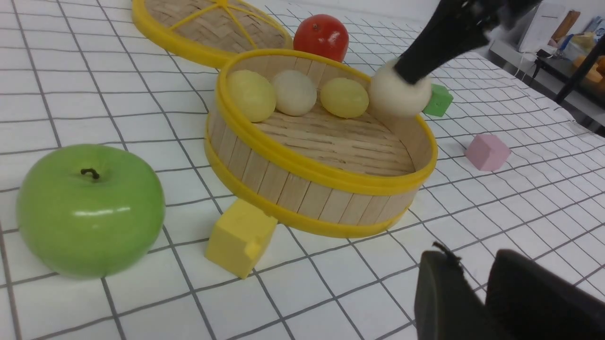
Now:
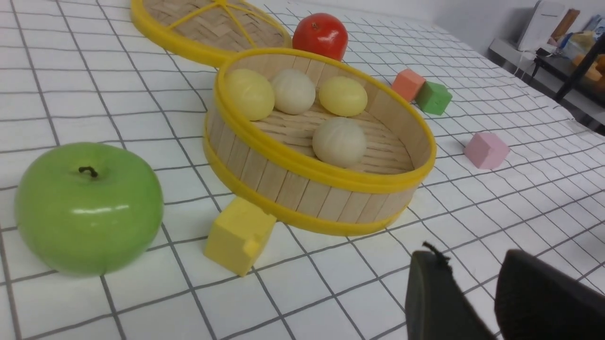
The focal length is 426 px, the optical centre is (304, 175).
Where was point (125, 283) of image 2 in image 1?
[127, 285]
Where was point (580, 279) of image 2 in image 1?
[580, 282]
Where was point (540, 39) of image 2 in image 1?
[540, 40]
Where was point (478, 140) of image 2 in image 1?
[479, 142]
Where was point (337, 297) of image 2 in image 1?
[338, 300]
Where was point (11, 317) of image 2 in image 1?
[12, 319]
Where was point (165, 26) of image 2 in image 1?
[166, 27]
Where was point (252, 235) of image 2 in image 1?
[253, 237]
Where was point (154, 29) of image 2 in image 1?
[155, 30]
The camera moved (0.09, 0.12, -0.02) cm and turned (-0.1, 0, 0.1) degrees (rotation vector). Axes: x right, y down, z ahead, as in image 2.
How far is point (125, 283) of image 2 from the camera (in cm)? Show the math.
In image 1: (127, 285)
Lens distortion: small
Corrected for the turn = (127, 285) rotated by (0.1, 0, -0.1) degrees = (127, 285)
Disparity in x = 127 - 125 = 2 px, too small to triangulate
Estimated depth ≈ 26.7 cm
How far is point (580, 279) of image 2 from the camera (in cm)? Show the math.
In image 1: (580, 282)
Lens distortion: small
Corrected for the turn = (580, 282) rotated by (0.1, 0, -0.1) degrees = (580, 281)
Disparity in y = 281 - 279 = 2 px, too small to triangulate
Estimated depth ≈ 42.9 cm
